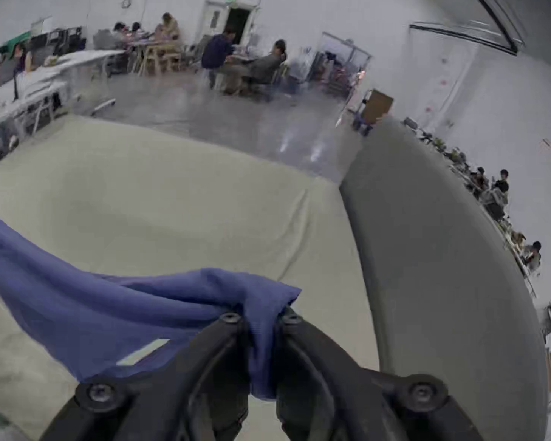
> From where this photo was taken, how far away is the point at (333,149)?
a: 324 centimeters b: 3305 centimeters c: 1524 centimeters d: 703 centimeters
a: 324 centimeters
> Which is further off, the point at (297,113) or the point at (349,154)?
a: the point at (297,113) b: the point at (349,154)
a: the point at (297,113)
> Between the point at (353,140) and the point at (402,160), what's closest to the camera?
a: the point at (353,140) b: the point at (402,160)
b: the point at (402,160)
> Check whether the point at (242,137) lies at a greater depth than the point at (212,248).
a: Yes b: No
a: Yes
